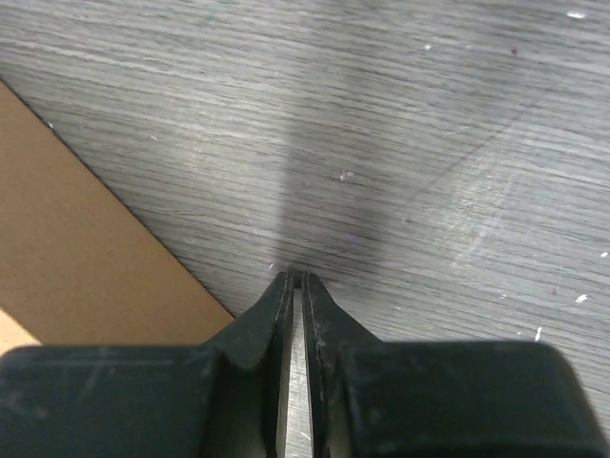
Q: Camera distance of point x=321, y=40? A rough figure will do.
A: 11 cm
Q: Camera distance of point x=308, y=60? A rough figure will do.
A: 12 cm
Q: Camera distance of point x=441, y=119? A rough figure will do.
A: 12 cm
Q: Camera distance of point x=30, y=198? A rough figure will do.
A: 12 cm
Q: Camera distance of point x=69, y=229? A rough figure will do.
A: 12 cm
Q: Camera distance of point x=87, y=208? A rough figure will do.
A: 13 cm
